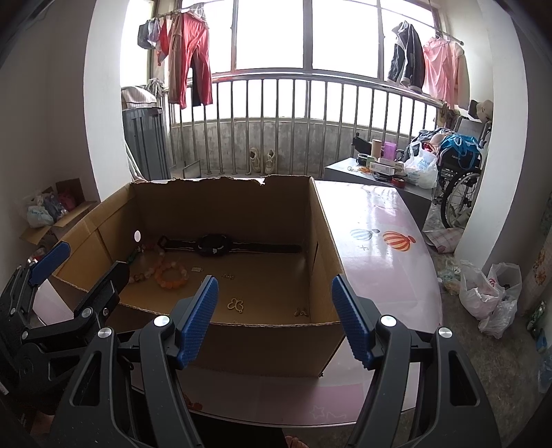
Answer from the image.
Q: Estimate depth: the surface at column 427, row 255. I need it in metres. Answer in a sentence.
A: The distance between the lens and the surface at column 427, row 255 is 0.312 m.
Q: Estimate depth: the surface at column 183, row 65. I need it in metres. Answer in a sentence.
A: The distance between the lens and the surface at column 183, row 65 is 1.133 m.
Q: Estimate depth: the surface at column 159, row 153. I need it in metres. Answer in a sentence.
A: The distance between the lens and the surface at column 159, row 153 is 1.396 m.
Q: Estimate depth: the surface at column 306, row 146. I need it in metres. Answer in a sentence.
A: The distance between the lens and the surface at column 306, row 146 is 1.927 m.
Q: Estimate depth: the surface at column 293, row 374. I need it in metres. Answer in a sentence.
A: The distance between the lens and the surface at column 293, row 374 is 0.160 m.
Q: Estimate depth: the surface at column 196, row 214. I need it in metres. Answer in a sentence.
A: The distance between the lens and the surface at column 196, row 214 is 0.318 m.
